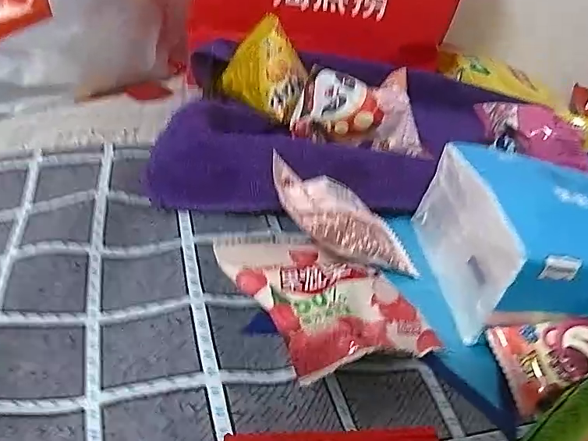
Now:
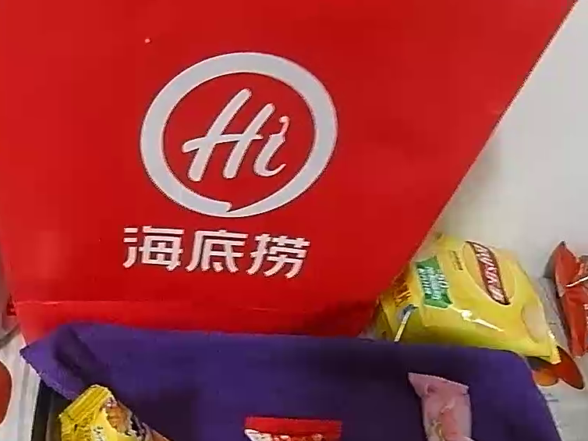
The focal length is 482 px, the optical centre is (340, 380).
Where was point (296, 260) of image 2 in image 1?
[382, 5]
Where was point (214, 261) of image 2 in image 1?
[331, 3]
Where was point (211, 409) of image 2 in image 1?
hidden
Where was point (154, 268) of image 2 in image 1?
[292, 7]
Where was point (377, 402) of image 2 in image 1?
[447, 113]
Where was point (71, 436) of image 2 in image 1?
[236, 70]
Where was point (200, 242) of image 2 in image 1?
out of view
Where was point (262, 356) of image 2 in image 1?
[362, 71]
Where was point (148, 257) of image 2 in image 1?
out of view
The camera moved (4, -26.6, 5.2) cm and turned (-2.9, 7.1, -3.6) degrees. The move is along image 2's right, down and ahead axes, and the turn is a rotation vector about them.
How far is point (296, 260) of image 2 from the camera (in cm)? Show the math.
Match in image 1: (382, 5)
Lens distortion: too large to triangulate
Depth ≈ 24.9 cm
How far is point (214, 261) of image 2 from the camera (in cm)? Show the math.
Match in image 1: (331, 3)
Lens distortion: too large to triangulate
Depth ≈ 23.7 cm
